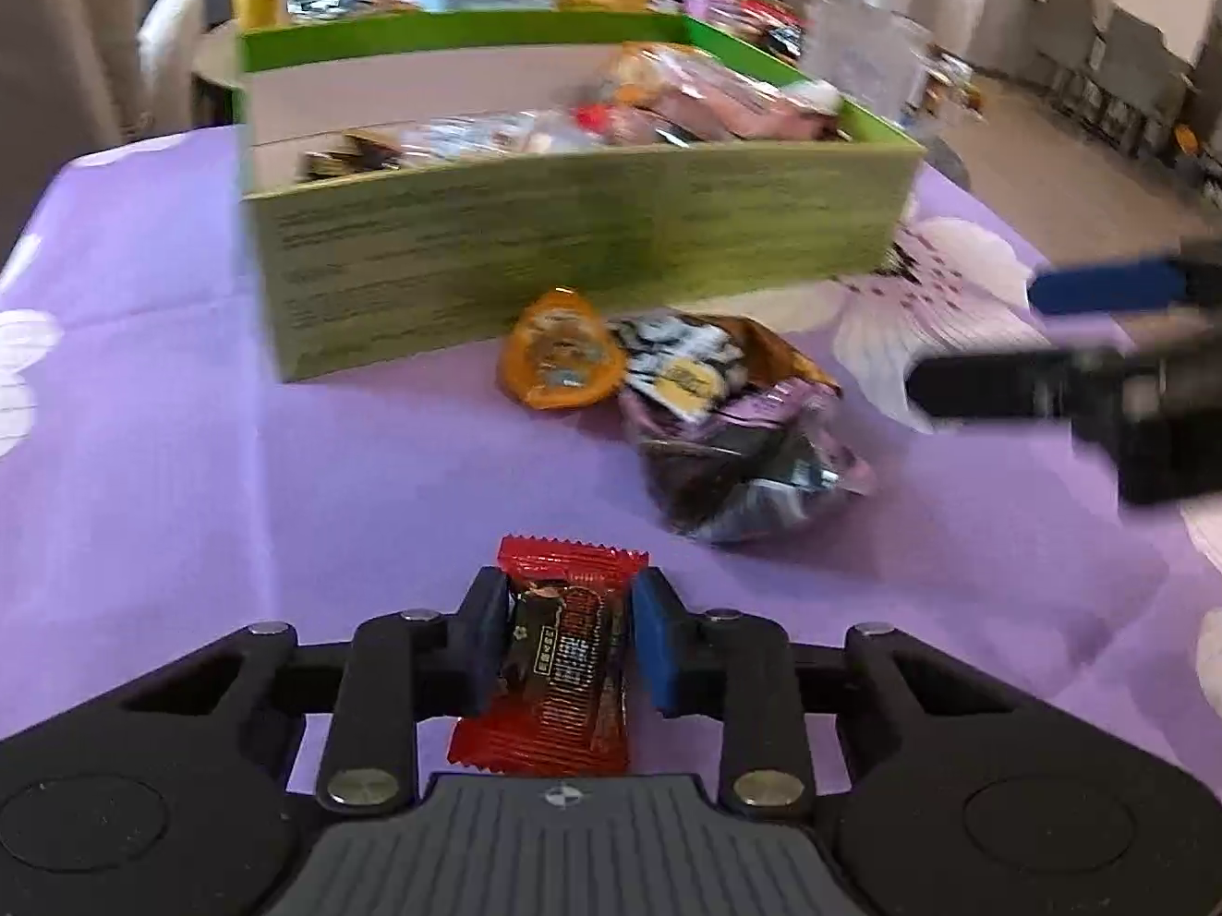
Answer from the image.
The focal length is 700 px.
Query: If the picture were flipped upside down, would the orange packet at [560, 355] be below the red candy packet at [554, 663]?
Result: Yes
Query: With y pointing up, when moving the mouse from the orange packet at [560, 355] to the red candy packet at [554, 663], is the vertical offset negative or positive?
Result: Negative
Query: In a camera coordinate system whose z axis points into the scene, would the orange packet at [560, 355] sit at a lower z than the red candy packet at [554, 663]?
Result: No
Query: Under the rule 'ignore the red candy packet at [554, 663] unless it is the farther of it and the orange packet at [560, 355] from the lens', is the red candy packet at [554, 663] ignored?
Result: Yes
